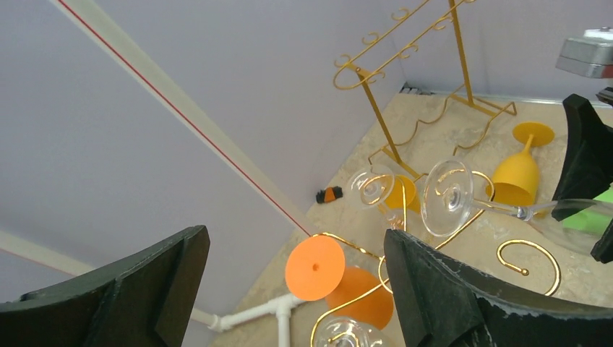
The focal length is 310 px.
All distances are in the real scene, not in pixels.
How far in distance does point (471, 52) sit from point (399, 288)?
868 mm

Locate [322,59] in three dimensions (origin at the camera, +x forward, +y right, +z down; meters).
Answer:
(0.786, 0.029, -0.296)

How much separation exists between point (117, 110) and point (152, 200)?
7.04 inches

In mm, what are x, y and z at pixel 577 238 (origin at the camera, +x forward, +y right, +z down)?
(277, 241, 57)

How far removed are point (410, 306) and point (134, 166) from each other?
58.8 centimetres

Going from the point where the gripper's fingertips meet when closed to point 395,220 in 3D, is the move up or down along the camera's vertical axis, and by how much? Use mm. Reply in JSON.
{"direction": "down", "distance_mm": 40}

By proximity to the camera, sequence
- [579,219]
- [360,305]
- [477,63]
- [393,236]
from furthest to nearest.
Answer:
[477,63], [360,305], [579,219], [393,236]

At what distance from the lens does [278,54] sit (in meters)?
0.701

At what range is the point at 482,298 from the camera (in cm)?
6.4

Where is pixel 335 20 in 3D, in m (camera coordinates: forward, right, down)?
(0.778, 0.060, -0.392)

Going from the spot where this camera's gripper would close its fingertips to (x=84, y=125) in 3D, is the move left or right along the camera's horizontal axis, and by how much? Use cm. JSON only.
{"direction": "left", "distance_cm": 36.2}

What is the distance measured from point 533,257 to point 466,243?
0.366 feet

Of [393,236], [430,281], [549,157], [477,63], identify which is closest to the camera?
[430,281]

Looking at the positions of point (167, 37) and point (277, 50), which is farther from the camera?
point (277, 50)

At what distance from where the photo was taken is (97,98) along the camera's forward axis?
503mm

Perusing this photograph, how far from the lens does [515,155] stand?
618 mm

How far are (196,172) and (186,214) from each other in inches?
3.64

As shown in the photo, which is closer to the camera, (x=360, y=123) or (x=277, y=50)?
(x=277, y=50)

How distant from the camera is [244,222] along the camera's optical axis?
2.474 ft

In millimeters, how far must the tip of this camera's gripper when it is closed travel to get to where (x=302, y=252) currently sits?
225

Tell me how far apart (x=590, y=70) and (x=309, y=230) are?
0.388 m

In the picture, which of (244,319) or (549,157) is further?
(244,319)

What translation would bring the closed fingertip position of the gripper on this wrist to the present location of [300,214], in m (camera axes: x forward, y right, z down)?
(0.339, -0.009, 0.035)

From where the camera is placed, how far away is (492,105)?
2.595 ft

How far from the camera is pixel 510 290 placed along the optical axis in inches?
2.83

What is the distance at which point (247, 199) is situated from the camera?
74.5cm

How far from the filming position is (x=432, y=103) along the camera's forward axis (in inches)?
35.47
